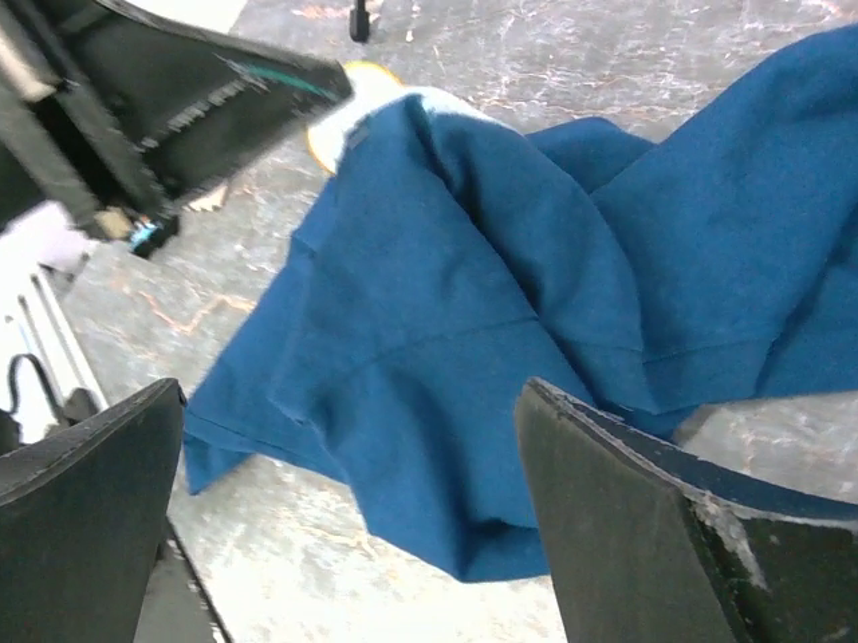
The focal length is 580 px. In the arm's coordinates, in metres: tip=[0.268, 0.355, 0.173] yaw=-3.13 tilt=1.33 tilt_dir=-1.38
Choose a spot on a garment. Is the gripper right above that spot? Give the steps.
Garment: pixel (681, 273)
Where the gripper would land: (491, 442)
Offset right in the picture ≈ 0.072 m
Offset up in the picture ≈ 0.066 m
Picture right, in the arm's axes = (cos(yaw), sin(yaw)) = (cos(-3.13), sin(-3.13)) = (-1.000, -0.012)
Picture up, in the arm's axes = (-sin(yaw), cos(yaw)) = (0.012, -1.000)
Move = offset right × picture right + offset up × picture up = 0.072 × (-1.000, -0.012) + 0.066 × (0.012, -1.000) = (-0.071, -0.067) m
Goal = tip + move = (0.268, 0.355) + (-0.071, -0.067) = (0.197, 0.288) m
Length of the move = √((-0.071)² + (-0.067)²) = 0.098 m
Lined up (within 0.02 m)? 0.098 ≥ 0.02, so no
